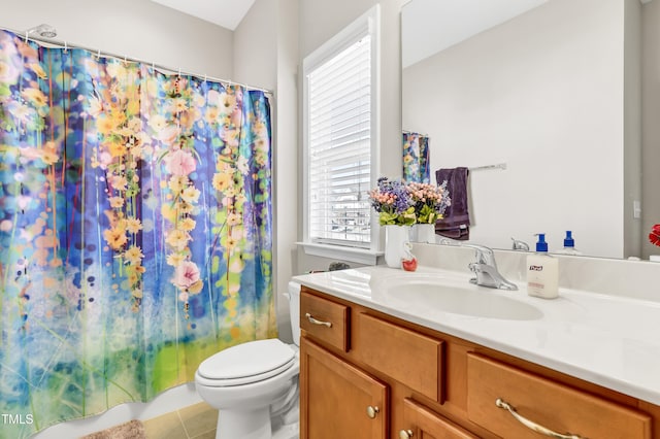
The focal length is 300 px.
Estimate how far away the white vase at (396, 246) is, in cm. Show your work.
Edge pixels: (397, 225), (397, 268)
Actual size ≈ 18.8 cm
Size in the image = 268 − 225 = 43 px
Distance = focal length × actual size / size in the image = 300 × 18.8 / 43 = 131.2 cm
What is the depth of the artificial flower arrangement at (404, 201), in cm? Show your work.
Edge pixels: (370, 201), (450, 203)
Actual size ≈ 34.7 cm
Size in the image = √((450 − 370)² + (203 − 201)²) = 80 px
Distance = focal length × actual size / size in the image = 300 × 34.7 / 80 = 130.1 cm
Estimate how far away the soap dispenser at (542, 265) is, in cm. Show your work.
Edge pixels: (543, 233), (542, 298)
Actual size ≈ 18.1 cm
Size in the image = √((543 − 542)² + (298 − 233)²) = 65 px
Distance = focal length × actual size / size in the image = 300 × 18.1 / 65 = 83.5 cm
